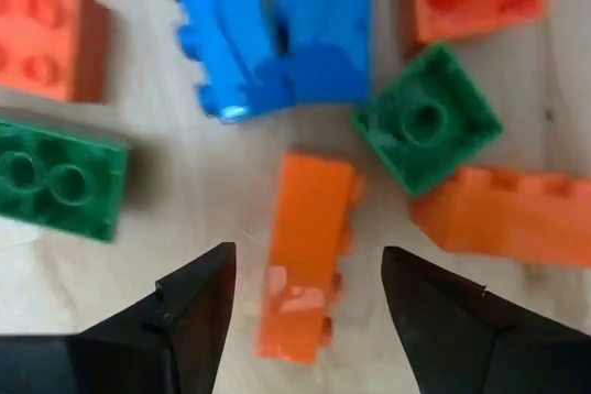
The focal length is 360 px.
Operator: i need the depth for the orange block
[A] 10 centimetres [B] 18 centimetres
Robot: A
